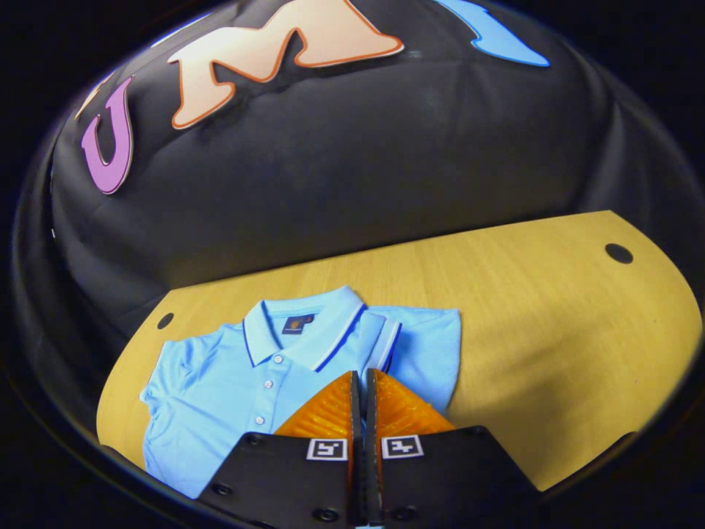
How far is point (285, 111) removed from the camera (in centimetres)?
25.3

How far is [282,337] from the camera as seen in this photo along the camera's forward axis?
260 mm

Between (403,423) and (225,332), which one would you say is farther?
(225,332)

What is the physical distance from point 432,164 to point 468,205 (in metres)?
0.094

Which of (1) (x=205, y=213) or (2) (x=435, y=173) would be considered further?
(1) (x=205, y=213)

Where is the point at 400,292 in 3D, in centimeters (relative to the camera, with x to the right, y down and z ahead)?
(5.9, 3.9, 28.4)

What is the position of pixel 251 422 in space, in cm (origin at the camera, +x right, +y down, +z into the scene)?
(-10.1, 17.1, 16.4)

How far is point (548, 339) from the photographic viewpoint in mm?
152

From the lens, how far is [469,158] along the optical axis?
279 mm

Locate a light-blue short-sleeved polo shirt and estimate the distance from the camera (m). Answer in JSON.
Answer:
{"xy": [237, 382], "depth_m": 0.210}

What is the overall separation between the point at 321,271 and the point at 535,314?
0.311 meters

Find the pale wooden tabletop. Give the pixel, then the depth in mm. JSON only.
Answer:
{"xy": [538, 353], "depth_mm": 147}

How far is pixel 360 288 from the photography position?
314 mm

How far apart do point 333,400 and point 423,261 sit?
25.9 centimetres

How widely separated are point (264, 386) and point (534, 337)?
0.273 meters

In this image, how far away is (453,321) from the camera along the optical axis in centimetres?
21.1

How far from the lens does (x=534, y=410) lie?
106 mm

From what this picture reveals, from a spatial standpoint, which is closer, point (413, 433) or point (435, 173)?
point (413, 433)

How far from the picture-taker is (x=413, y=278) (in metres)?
0.299
